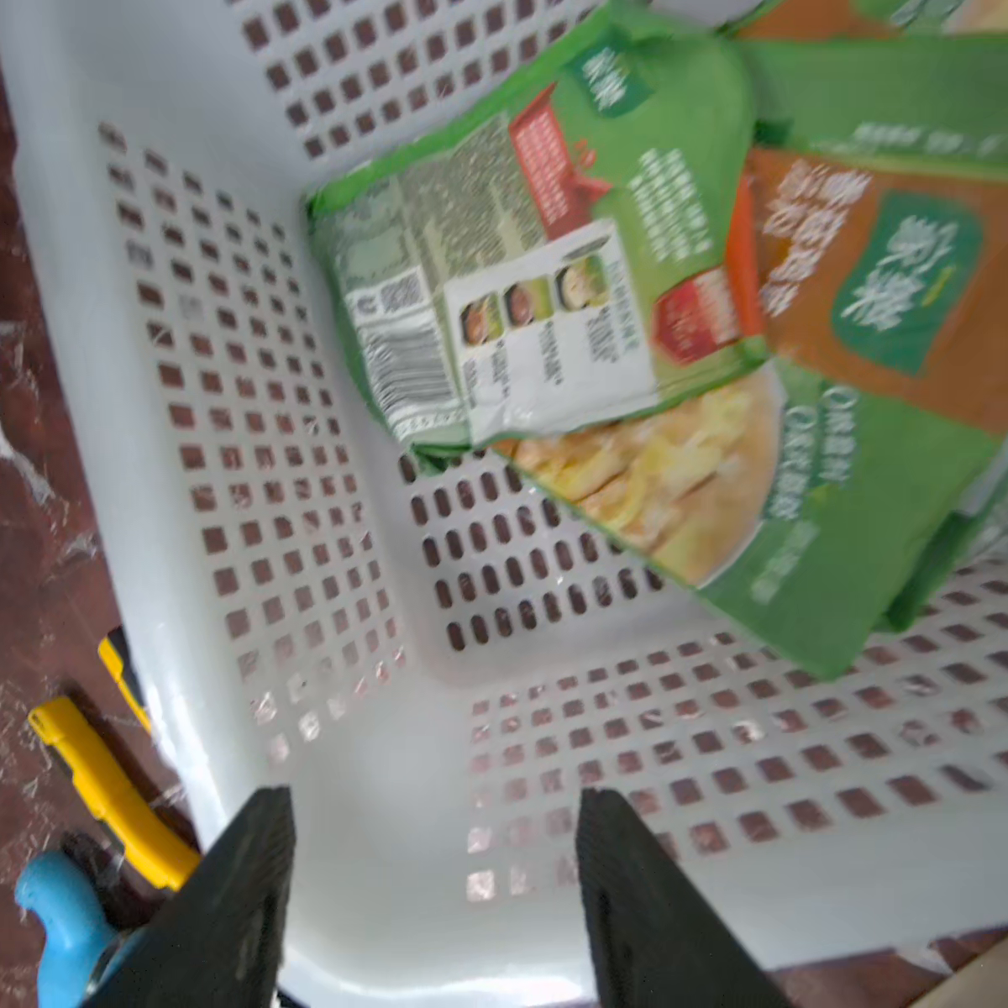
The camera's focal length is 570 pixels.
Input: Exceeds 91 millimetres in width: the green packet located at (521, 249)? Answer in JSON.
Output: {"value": true}
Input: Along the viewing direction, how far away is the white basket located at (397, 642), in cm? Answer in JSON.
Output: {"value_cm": 20.7}
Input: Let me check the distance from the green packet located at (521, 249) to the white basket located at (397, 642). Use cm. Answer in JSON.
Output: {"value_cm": 13.7}
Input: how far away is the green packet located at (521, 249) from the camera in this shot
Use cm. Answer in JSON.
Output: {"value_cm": 19.7}
